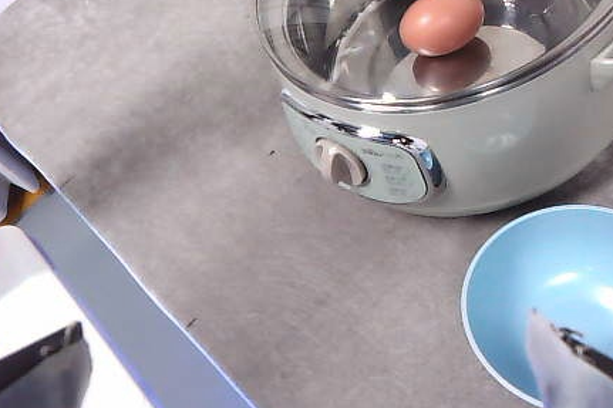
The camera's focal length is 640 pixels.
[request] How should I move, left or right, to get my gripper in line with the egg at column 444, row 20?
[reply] To bring the tool in line with the egg at column 444, row 20, nudge it right.
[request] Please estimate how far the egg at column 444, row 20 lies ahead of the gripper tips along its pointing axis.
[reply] For the fingertips to be even with the egg at column 444, row 20, the arm must advance 323mm.
